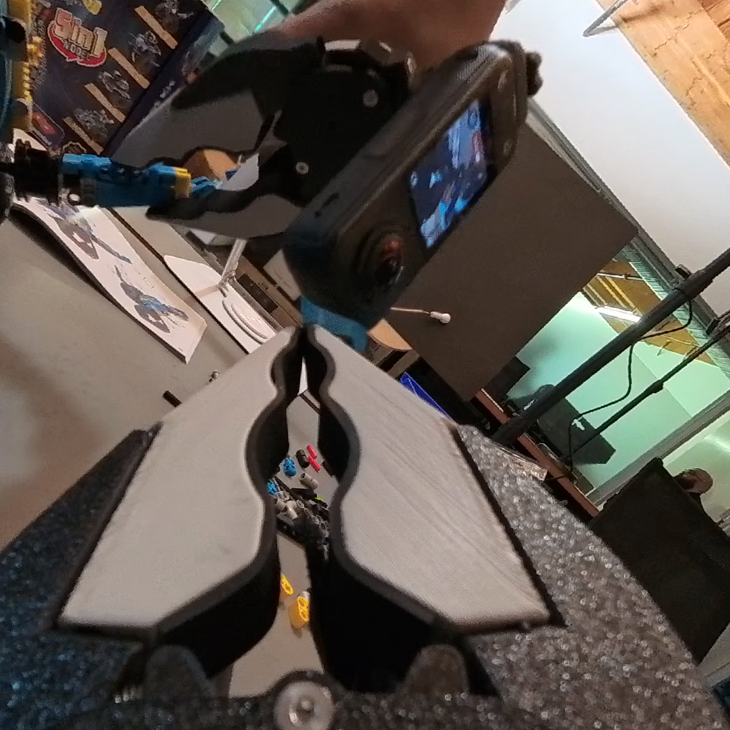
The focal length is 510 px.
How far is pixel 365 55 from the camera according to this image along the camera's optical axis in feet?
0.617

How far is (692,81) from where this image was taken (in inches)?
146.99

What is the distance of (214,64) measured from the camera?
0.665 feet

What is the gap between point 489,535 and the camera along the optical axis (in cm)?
7.6

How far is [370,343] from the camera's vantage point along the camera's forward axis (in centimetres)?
62.6

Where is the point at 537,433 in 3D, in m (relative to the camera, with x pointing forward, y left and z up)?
(3.678, -1.158, -0.493)

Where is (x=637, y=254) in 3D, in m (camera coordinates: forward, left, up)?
(4.315, -2.087, 0.844)

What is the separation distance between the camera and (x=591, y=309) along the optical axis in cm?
435.5

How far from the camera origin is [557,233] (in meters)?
0.602

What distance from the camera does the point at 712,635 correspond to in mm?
1374

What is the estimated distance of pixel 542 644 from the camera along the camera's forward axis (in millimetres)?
63

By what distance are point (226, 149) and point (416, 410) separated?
0.592 ft

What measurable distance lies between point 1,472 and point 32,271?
18.6 centimetres

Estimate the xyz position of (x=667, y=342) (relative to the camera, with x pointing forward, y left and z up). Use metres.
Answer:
(4.399, -2.363, 0.154)
